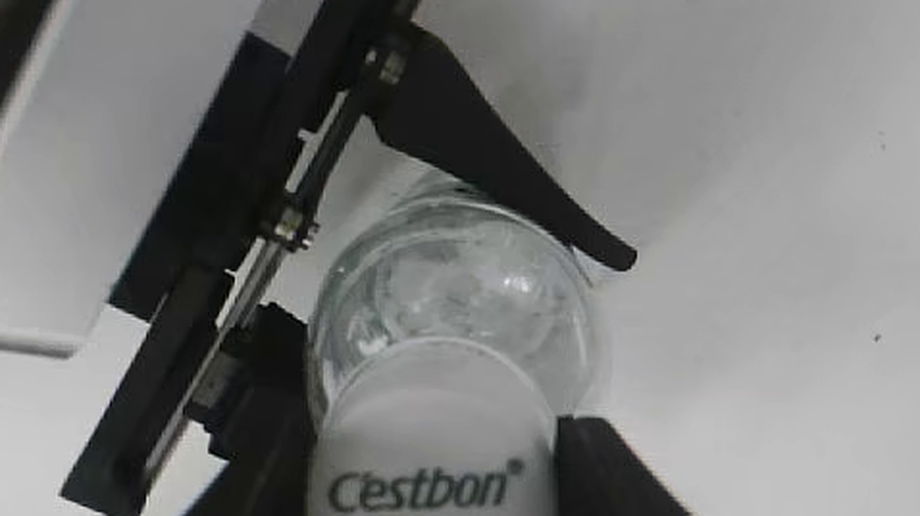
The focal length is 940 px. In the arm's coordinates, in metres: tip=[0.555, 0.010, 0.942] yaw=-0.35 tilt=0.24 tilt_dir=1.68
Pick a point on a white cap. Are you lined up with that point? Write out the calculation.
White cap: at (434, 515)
Going straight down, the gripper lands at: (434, 490)
Error right in the image ~ 0.001 m
Error up in the image ~ 0.003 m
Image right, in the arm's axes = (cos(yaw), sin(yaw)) = (cos(-0.35), sin(-0.35)) = (0.939, -0.343)
Image up, in the arm's axes = (-sin(yaw), cos(yaw)) = (0.343, 0.939)
Move = error right * image right + error up * image up = 0.001 * (0.939, -0.343) + 0.003 * (0.343, 0.939) = (0.002, 0.002) m
Goal = tip + move = (0.555, 0.010) + (0.002, 0.002) = (0.557, 0.012) m
Distance to move = sqrt(0.002**2 + 0.002**2) = 0.003 m
Lined up (within 0.02 m)? 0.003 < 0.02, so yes
